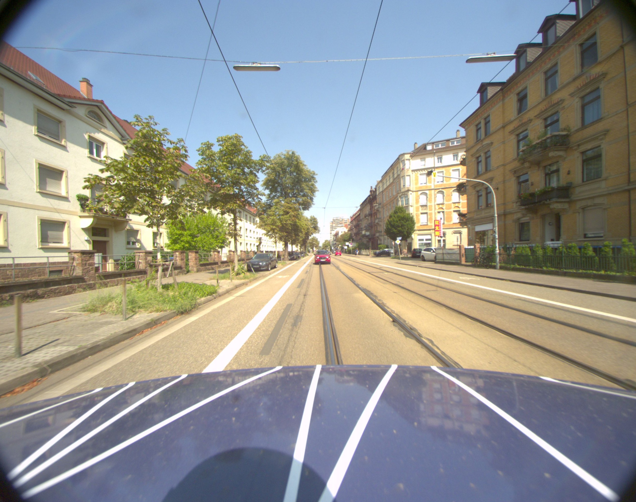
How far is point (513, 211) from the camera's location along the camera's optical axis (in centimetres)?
1950

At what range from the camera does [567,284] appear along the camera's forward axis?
28.7ft

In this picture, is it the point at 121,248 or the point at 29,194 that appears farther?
the point at 121,248

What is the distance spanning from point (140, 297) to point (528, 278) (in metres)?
15.5

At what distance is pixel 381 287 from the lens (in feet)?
29.9

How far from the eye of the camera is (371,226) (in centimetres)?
7200

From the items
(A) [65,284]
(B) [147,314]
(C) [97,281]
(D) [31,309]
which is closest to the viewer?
(B) [147,314]

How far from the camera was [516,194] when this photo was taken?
19401mm

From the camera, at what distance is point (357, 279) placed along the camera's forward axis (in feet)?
37.9

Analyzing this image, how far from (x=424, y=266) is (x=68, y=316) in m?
19.7

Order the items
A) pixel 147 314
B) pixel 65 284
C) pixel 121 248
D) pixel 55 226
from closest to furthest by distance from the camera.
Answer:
pixel 147 314, pixel 65 284, pixel 55 226, pixel 121 248

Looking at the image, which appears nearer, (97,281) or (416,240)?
(97,281)

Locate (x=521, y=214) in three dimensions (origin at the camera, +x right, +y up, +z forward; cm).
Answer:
(1716, 327, 1895)

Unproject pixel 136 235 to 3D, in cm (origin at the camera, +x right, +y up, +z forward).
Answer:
(-1504, 151, 1834)

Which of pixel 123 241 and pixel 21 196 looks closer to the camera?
pixel 21 196

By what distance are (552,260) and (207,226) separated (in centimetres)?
2595

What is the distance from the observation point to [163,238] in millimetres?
21303

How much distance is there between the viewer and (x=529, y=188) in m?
17.8

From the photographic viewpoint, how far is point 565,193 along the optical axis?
15.1 meters

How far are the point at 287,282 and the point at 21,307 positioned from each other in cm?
891

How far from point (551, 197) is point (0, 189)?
31422 mm

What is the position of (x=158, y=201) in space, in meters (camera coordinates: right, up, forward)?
(-4.80, 1.56, 6.68)

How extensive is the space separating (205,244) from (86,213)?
28.3 ft
